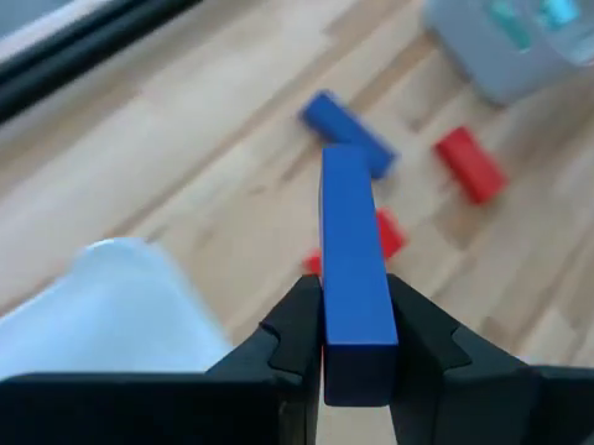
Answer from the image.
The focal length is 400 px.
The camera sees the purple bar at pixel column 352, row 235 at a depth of 9.9 cm.
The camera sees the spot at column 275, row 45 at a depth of 30.6 cm.
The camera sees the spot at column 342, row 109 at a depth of 29.3 cm.
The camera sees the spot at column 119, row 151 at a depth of 25.9 cm.
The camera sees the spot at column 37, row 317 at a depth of 22.8 cm.
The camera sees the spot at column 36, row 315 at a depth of 22.8 cm.
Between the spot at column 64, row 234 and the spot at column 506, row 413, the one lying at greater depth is the spot at column 64, row 234.
